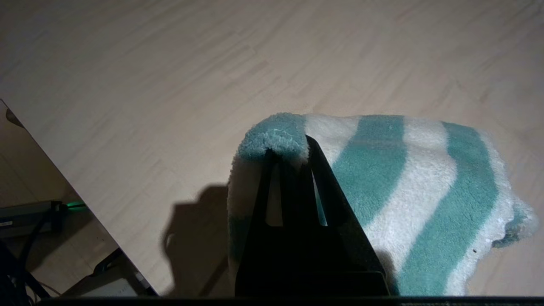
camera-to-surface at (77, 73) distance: 257 millimetres.
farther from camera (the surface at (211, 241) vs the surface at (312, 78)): The surface at (312, 78).
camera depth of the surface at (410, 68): 281 millimetres.
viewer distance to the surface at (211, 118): 255 millimetres.
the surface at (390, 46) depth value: 284 millimetres.
